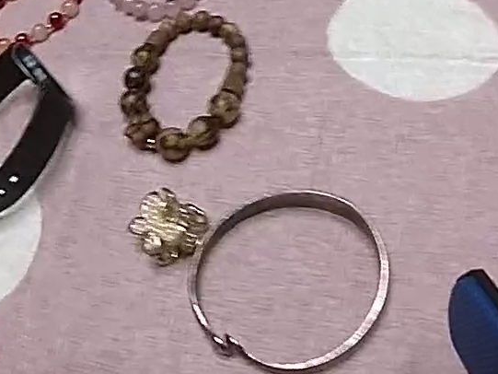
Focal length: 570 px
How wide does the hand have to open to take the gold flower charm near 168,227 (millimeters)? 23mm.
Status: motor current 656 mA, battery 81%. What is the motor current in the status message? The motor current is 656 mA.
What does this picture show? A brown beaded bracelet, a metal bangle and a gold flower-shaped piece lie on pink cloth with white spots, with a black band and part of a blue object at the edges.
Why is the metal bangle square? It isn't square; it's round.
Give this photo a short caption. Jewellery on spotted pink fabric
